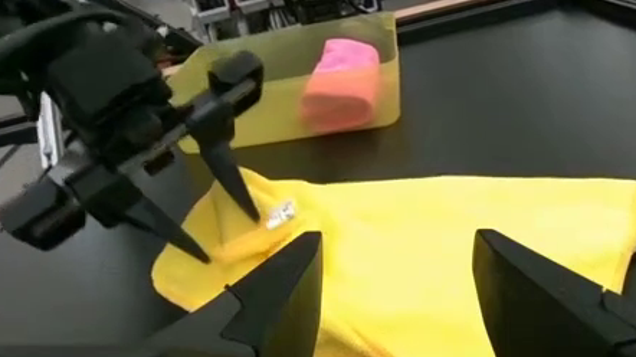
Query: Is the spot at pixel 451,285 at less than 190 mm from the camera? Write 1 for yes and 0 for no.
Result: 0
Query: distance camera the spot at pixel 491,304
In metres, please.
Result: Roughly 0.092 m.
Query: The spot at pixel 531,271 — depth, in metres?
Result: Roughly 0.079 m from the viewpoint.
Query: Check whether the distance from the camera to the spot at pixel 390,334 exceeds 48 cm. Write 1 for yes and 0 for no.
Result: 0
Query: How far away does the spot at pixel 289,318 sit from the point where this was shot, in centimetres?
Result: Its depth is about 7.4 cm.
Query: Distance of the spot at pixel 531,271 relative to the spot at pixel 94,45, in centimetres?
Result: About 25.2 cm apart.
